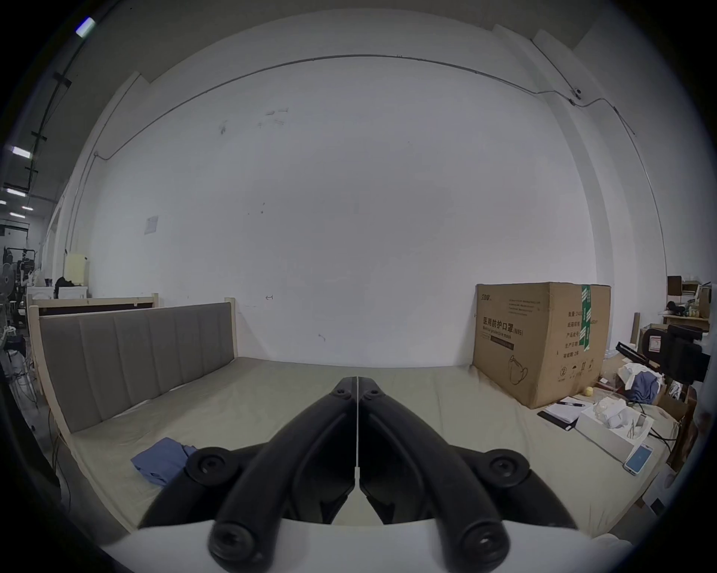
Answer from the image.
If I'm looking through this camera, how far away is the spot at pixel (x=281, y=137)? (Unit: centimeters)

123.3 centimeters

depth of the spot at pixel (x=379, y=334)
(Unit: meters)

1.183 meters

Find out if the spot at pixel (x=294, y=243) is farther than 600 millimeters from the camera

yes

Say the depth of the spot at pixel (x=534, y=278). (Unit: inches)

44.1 inches

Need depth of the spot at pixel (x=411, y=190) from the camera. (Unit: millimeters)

1182 millimeters

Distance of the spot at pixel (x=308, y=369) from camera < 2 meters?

yes

